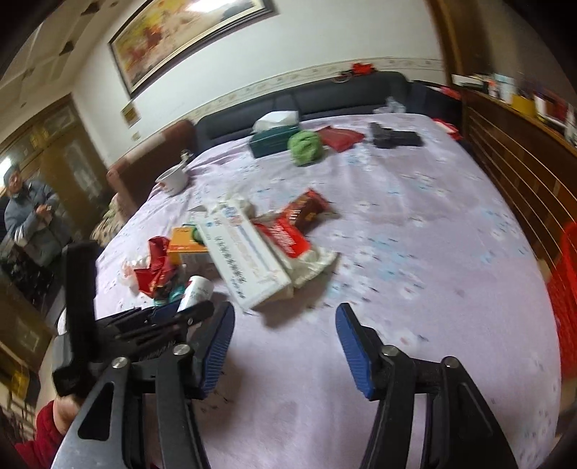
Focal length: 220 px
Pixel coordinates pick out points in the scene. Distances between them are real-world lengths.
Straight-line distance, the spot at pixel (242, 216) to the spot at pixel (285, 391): 7 inches.
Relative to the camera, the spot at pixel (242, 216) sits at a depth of 9 inches.
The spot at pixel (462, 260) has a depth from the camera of 7 inches.
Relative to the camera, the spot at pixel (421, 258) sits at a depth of 8 inches.
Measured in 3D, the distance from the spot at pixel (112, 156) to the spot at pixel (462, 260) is 154 inches.
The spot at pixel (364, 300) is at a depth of 8 inches.
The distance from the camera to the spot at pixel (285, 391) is 6 inches.
